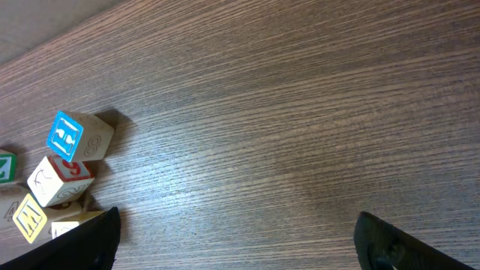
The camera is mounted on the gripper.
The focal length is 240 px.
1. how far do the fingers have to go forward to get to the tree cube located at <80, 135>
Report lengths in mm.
88 mm
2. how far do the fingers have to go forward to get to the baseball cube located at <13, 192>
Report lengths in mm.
107 mm
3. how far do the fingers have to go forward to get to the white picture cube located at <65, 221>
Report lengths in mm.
63 mm
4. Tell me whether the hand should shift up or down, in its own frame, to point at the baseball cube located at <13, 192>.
down
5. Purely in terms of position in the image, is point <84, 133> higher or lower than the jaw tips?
higher
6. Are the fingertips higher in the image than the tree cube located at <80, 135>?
no
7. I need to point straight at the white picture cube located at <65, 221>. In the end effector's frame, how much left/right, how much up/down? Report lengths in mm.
left: 128 mm / down: 62 mm
